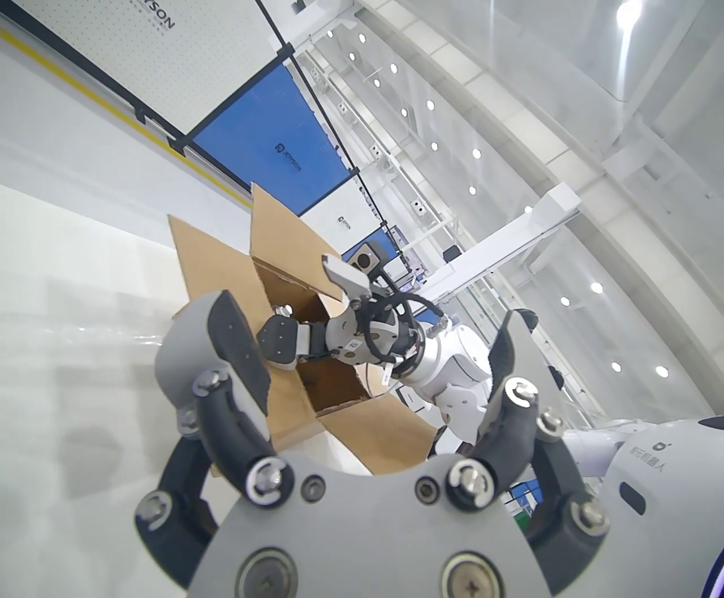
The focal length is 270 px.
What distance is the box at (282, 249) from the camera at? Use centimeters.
44.4
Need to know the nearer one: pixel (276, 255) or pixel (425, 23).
pixel (276, 255)
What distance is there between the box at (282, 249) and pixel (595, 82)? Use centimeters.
480.1
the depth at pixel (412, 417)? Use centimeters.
48.6
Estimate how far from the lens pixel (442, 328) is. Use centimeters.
31.0
